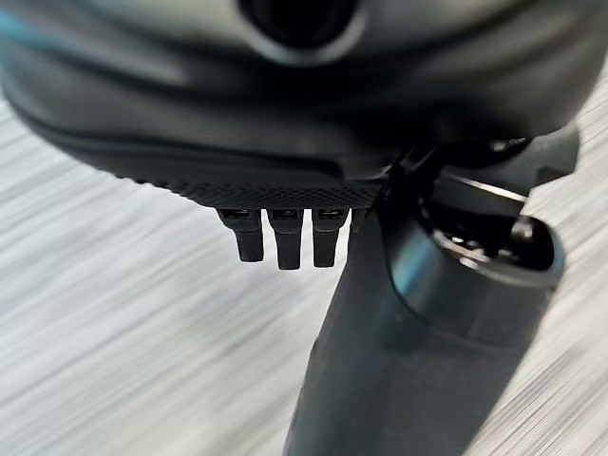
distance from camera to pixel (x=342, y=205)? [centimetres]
9.1

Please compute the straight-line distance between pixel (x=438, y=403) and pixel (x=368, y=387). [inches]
0.6

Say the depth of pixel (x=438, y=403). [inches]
2.7

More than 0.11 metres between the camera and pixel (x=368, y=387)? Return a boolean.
false

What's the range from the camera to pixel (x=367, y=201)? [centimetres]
8.2

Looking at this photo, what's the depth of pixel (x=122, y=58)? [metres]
0.046

